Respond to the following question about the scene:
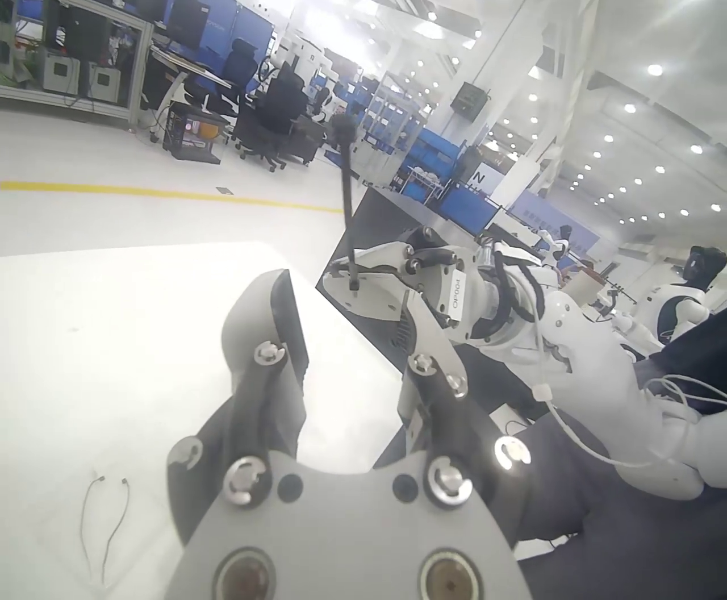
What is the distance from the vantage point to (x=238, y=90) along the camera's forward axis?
10.950 ft

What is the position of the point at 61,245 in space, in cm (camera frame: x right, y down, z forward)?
(-139.6, -26.1, 120.3)

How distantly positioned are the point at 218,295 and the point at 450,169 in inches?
268.53

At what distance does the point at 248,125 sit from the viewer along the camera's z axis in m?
3.427

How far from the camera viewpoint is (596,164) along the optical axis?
224.55 inches

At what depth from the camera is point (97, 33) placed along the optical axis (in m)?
1.908

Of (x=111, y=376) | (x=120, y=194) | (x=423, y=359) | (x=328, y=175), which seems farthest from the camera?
(x=328, y=175)

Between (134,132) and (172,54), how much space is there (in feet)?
2.600

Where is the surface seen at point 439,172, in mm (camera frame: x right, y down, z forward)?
(2022, -2973, 6268)

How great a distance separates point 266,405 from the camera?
0.241ft

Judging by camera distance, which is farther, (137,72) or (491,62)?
(491,62)

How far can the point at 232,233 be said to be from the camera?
6.582 feet

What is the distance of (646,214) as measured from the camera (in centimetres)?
550.4

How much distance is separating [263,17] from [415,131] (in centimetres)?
351.4

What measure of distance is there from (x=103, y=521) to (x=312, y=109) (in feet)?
17.503

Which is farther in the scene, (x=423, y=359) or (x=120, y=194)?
(x=120, y=194)

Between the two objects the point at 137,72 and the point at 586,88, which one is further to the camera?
the point at 586,88

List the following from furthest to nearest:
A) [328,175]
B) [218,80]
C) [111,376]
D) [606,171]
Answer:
[606,171] → [328,175] → [218,80] → [111,376]

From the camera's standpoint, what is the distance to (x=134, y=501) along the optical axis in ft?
0.858

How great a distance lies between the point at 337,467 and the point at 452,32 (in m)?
7.976

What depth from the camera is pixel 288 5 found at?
428.9 cm

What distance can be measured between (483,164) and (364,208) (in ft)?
21.933

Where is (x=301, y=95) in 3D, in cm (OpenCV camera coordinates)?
(-66.1, -259.9, 335.2)
